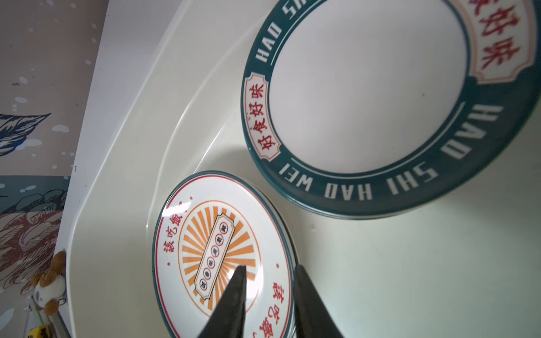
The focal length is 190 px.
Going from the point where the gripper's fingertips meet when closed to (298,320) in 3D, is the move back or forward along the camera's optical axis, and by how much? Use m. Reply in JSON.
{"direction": "back", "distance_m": 0.022}

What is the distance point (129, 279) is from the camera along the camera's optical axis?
0.764ft

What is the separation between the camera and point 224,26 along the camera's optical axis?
0.517 ft

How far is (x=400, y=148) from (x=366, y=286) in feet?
0.33

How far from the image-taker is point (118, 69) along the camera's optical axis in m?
0.37

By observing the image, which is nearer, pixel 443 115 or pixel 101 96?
pixel 443 115

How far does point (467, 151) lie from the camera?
102mm

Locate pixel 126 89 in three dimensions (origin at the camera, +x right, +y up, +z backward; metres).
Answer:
(-0.262, 0.131, -0.347)

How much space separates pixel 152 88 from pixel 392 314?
0.25m

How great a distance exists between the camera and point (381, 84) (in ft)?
0.43

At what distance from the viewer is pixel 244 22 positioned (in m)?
0.16

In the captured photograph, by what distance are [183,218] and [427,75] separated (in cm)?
24.7

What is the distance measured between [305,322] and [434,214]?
12.1 cm

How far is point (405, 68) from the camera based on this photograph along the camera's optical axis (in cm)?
12.6

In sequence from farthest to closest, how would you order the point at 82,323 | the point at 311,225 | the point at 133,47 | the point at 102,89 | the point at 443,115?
1. the point at 102,89
2. the point at 133,47
3. the point at 82,323
4. the point at 311,225
5. the point at 443,115

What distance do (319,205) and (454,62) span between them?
0.11 metres

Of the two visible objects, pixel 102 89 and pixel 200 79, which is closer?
pixel 200 79

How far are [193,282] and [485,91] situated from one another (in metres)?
0.28

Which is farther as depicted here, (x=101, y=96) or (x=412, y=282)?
(x=101, y=96)

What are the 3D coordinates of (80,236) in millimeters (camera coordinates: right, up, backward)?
(-204, -71, -205)

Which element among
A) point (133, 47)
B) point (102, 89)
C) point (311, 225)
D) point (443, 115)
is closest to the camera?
point (443, 115)

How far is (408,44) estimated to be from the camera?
0.411 feet

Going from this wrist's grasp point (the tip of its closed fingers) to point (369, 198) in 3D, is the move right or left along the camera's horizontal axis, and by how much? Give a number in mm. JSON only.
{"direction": "right", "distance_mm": 66}

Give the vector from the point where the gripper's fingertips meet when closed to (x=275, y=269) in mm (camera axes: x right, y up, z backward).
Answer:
(6, -32, -68)

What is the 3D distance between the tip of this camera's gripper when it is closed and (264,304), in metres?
0.10

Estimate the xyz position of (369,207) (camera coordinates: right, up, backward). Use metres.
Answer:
(0.064, -0.025, -0.122)

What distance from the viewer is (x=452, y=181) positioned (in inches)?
4.07
